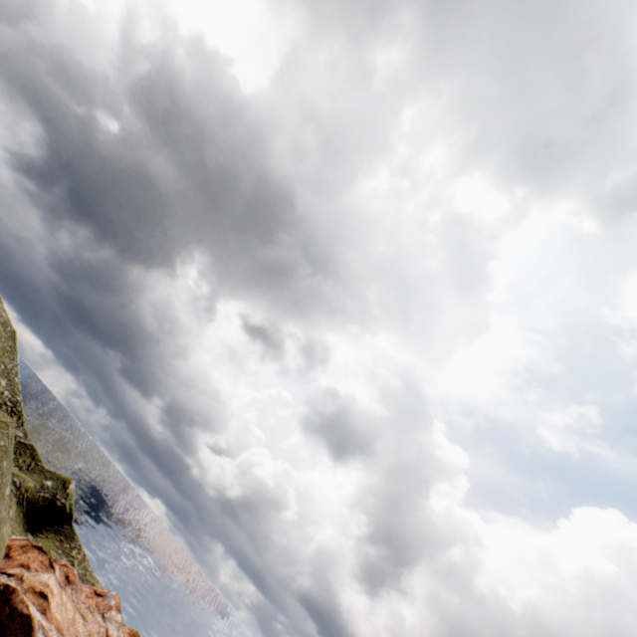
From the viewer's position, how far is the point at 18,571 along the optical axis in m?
20.9

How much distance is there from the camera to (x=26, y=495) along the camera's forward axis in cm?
3334

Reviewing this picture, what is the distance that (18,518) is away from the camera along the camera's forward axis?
3125cm

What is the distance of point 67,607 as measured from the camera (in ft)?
76.9

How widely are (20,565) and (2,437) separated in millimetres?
8970

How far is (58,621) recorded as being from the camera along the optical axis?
21125mm

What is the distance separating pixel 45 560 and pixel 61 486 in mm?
16955

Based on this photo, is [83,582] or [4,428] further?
[83,582]

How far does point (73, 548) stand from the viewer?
113 ft

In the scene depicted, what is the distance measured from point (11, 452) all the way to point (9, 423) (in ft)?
6.99

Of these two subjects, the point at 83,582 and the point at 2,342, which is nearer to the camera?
the point at 83,582

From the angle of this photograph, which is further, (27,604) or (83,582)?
(83,582)

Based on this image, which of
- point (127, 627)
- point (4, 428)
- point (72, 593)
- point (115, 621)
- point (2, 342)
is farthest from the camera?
point (2, 342)

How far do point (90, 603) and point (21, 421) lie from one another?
1130 inches

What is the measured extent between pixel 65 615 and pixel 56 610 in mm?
1786

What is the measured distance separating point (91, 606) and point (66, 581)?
12.9 ft

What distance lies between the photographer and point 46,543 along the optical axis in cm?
3253

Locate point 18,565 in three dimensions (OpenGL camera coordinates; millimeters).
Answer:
(-20905, -17230, -22188)

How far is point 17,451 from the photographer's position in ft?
129

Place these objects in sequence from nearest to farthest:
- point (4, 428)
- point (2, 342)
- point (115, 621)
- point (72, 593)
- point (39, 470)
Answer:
point (4, 428)
point (72, 593)
point (115, 621)
point (39, 470)
point (2, 342)

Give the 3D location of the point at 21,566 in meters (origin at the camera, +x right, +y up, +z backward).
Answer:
(-20.64, -17.25, -22.12)

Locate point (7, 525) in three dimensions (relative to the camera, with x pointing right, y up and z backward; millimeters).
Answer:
(-23026, -15289, -23578)

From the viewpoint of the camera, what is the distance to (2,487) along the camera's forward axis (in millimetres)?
22172
